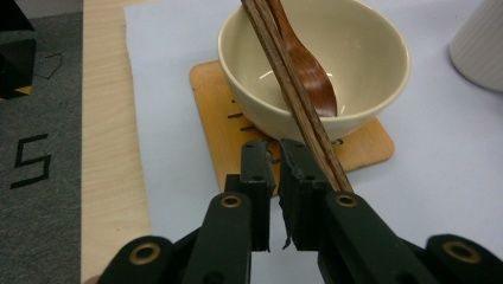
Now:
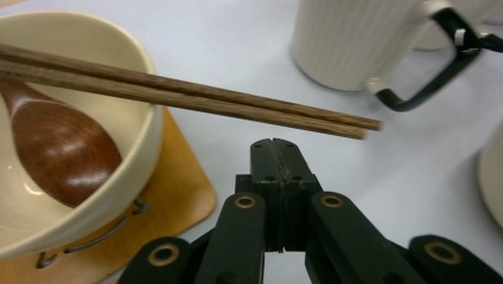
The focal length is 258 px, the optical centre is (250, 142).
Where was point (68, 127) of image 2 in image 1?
[314, 69]
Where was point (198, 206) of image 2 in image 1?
[381, 149]
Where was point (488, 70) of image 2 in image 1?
out of view
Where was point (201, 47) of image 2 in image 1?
hidden
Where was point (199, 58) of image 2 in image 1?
hidden
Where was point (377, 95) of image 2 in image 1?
out of view
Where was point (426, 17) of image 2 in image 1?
out of view
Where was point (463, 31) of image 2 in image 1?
out of view
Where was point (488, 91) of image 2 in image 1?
out of view
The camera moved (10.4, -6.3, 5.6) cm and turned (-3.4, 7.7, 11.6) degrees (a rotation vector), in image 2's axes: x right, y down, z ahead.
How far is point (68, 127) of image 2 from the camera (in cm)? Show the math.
Same point in image 1: (314, 69)
Lens distortion: small
Corrected for the turn = (314, 69) rotated by (3.4, -7.7, -11.6) degrees = (262, 46)
Disparity in x = 262 - 68 = 194 px
Pixels from centre = 262 - 250 = 12 px
Depth = (focal length * move right - pixels from centre * move ahead) / disparity = (258 * 10.4 - 12 * 5.6) / 194 = (2683.2 - 67.2) / 194 = 2616 / 194 = 13.5 cm
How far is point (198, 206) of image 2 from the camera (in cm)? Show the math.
Same point in image 1: (381, 149)
Lens distortion: small
Corrected for the turn = (381, 149) rotated by (3.4, -7.7, -11.6) degrees = (338, 112)
Disparity in x = 338 - 198 = 140 px
Pixels from centre = 338 - 250 = 88 px
Depth = (focal length * move right - pixels from centre * move ahead) / disparity = (258 * 10.4 - 88 * 5.6) / 140 = (2683.2 - 492.8) / 140 = 2190.4 / 140 = 15.6 cm
